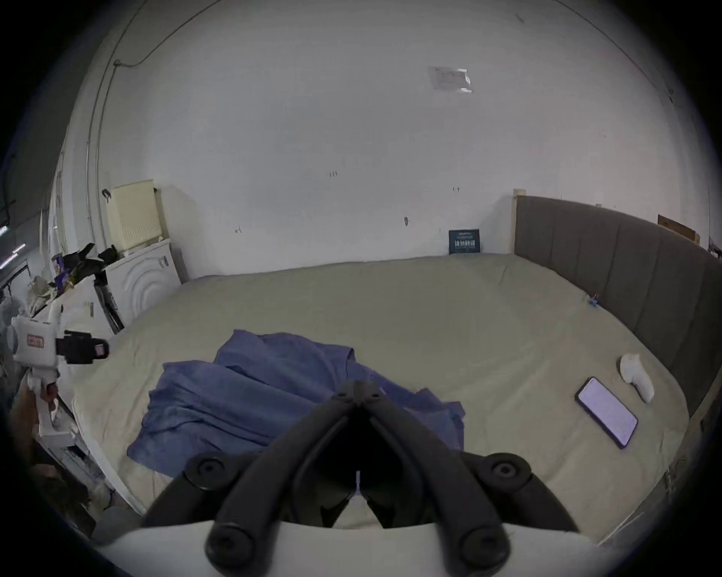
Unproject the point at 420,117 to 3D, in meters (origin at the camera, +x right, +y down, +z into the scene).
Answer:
(0.293, -0.840, 0.797)

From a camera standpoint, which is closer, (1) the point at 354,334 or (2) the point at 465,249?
(1) the point at 354,334

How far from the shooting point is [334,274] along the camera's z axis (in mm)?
951

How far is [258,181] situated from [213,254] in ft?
1.991

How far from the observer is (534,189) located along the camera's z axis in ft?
2.768

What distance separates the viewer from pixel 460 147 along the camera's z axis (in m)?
0.837

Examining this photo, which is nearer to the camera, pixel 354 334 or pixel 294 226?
pixel 354 334

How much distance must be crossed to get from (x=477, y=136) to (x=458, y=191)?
13.05 inches

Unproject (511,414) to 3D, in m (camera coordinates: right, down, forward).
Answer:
(0.236, 0.197, 0.242)

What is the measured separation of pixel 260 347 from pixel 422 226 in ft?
3.021

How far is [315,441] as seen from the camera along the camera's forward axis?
6.1 centimetres

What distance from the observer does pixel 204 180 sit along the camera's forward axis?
1.015 m

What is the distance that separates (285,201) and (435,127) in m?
0.867

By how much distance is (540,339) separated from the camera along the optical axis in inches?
14.15

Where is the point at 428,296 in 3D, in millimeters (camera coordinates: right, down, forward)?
(205, 24, 634)

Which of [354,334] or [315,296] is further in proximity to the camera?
[315,296]

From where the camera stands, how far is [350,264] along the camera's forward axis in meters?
1.067

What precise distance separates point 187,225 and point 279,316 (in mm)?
1238

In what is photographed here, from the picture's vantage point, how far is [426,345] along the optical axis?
43.3cm

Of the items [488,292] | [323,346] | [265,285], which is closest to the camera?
[323,346]

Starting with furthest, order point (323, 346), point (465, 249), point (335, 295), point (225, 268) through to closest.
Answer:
point (225, 268) → point (465, 249) → point (335, 295) → point (323, 346)

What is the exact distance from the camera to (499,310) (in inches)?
19.40

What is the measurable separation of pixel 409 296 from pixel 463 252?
2.000 feet
